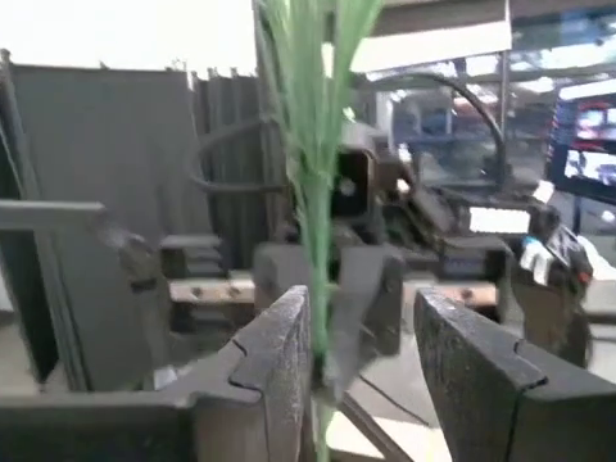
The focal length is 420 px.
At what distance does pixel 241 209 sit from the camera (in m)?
2.755

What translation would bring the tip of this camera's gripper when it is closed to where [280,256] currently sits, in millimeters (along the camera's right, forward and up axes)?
(-29, 91, 6)

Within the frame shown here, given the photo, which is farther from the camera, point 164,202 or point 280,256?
point 164,202

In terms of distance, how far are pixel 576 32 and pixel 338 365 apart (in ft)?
11.891

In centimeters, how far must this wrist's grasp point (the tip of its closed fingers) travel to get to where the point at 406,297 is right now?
9.3

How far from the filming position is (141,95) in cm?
212.4

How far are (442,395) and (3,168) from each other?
2.651m

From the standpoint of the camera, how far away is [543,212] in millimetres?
413

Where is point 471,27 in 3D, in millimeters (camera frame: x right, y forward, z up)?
(1191, 2930, 1478)

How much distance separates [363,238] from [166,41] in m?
2.629

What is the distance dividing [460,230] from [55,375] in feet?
9.109

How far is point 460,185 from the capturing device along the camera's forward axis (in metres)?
3.500

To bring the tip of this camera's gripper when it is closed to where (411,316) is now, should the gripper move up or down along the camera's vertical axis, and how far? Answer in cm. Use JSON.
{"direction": "down", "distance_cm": 2.3}

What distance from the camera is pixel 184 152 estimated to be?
2.343 metres

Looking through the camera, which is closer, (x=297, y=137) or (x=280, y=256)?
(x=297, y=137)

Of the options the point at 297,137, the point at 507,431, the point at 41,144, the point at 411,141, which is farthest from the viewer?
the point at 411,141

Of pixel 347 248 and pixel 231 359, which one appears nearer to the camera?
pixel 231 359

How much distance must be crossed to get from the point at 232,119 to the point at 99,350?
1518mm

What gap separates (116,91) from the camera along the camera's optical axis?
6.694 ft

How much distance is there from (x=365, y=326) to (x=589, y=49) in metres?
3.607

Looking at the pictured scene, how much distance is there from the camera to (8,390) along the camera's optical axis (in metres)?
2.421

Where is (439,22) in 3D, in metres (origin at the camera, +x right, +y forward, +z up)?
(0.969, 2.979, 1.533)

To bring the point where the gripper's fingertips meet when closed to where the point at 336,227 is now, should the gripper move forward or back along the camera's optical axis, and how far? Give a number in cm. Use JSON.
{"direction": "forward", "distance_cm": 11.1}

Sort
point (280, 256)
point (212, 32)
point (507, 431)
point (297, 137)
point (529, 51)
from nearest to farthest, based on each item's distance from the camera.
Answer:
point (507, 431)
point (297, 137)
point (280, 256)
point (212, 32)
point (529, 51)

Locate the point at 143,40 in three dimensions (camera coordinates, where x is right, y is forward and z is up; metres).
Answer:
(-0.945, 2.414, 1.095)

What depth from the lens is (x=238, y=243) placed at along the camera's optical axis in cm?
277.9

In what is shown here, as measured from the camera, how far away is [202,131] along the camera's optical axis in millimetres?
2463
